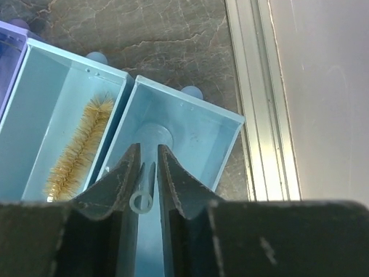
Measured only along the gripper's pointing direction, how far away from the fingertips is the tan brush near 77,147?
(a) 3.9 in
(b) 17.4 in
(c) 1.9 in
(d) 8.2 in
c
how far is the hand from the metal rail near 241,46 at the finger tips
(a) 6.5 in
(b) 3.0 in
a
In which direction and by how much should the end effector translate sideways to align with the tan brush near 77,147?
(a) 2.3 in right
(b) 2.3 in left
b
